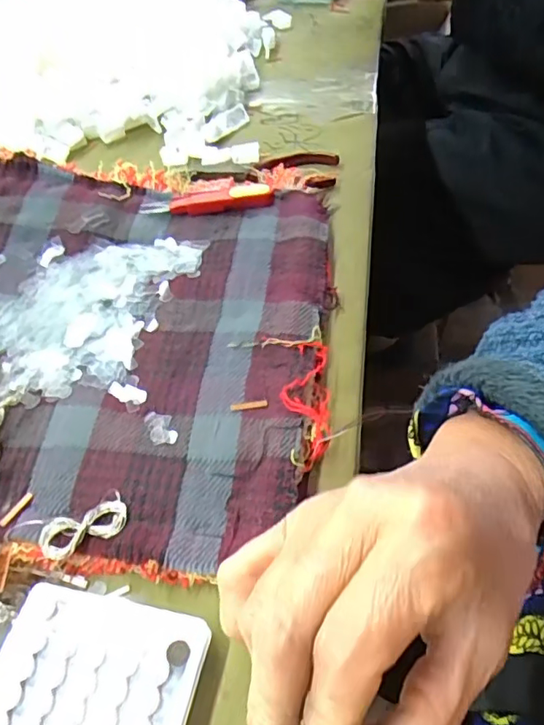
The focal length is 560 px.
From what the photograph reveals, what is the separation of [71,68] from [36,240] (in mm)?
303

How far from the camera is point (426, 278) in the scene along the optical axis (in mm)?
817

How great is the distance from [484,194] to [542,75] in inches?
5.74

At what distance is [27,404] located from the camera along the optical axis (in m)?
0.357

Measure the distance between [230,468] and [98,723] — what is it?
129 millimetres

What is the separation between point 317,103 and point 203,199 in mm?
246

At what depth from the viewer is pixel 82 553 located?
293mm

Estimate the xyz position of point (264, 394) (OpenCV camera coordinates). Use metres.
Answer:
(-0.005, 0.019, 0.340)

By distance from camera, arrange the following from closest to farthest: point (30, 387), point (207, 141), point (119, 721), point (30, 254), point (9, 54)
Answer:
point (119, 721) → point (30, 387) → point (30, 254) → point (207, 141) → point (9, 54)

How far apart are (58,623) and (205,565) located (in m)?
0.074

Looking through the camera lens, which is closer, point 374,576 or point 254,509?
point 374,576

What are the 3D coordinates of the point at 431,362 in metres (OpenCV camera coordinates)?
(0.312, 0.001, 1.091)

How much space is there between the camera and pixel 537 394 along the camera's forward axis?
0.229 metres

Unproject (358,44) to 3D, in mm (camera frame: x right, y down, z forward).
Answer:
(116, -428, 750)

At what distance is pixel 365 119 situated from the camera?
0.581 meters

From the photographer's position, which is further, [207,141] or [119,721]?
[207,141]

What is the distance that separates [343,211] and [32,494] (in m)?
0.328

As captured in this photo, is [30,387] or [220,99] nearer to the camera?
[30,387]

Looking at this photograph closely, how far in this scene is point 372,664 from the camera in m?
0.146

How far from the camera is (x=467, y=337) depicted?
4.105 feet

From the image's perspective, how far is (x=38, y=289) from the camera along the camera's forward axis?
1.367 feet

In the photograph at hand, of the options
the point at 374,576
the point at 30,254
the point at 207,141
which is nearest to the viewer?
the point at 374,576

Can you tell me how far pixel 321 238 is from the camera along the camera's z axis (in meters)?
0.431
